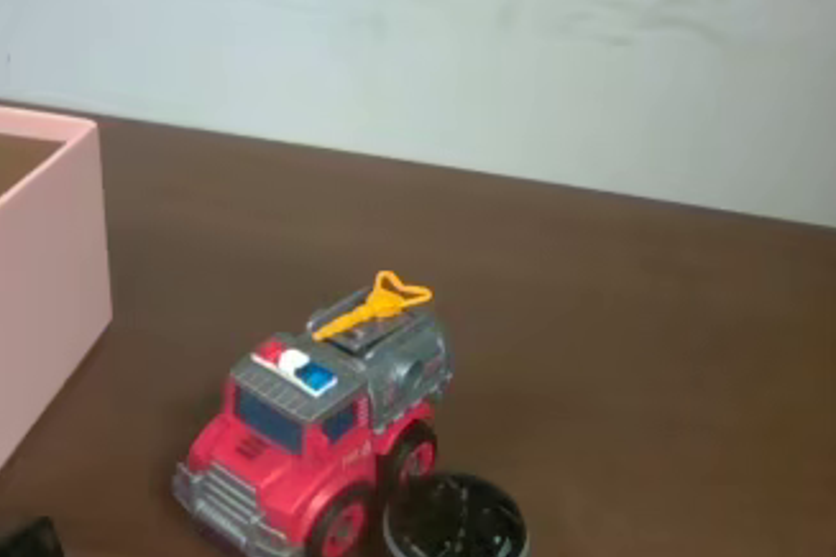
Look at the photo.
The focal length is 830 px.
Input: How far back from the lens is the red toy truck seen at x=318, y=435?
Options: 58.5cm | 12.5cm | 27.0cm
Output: 27.0cm
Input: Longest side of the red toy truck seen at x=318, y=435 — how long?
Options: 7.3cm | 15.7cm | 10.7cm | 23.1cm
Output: 10.7cm
